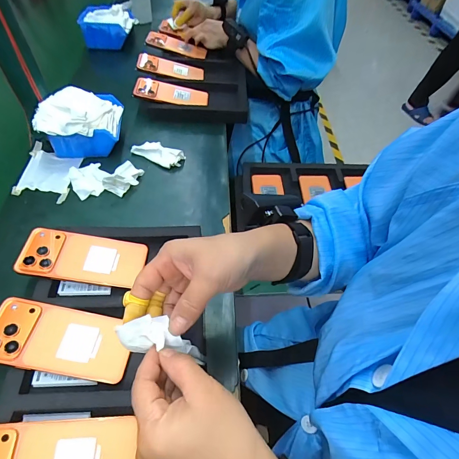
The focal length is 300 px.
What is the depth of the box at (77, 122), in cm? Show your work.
Edges: (31, 122), (121, 122)
True size parallel to the image plane ≈ 17.3 cm
Size in pixels = 121 − 31 = 90 px
Depth = focal length × true size ÷ size in pixels = 300 × 17.3 ÷ 90 = 57.7 cm
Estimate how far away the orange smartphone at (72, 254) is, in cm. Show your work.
Edges: (22, 249), (142, 268)
True size parallel to the image plane ≈ 17.2 cm
Size in pixels = √((142 − 22)² + (268 − 249)²) = 121 px
Depth = focal length × true size ÷ size in pixels = 300 × 17.2 ÷ 121 = 42.6 cm
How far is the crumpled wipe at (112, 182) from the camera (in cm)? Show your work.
Edges: (69, 180), (143, 173)
True size parallel to the image plane ≈ 13.5 cm
Size in pixels = √((143 − 69)² + (180 − 173)²) = 74 px
Depth = focal length × true size ÷ size in pixels = 300 × 13.5 ÷ 74 = 54.7 cm
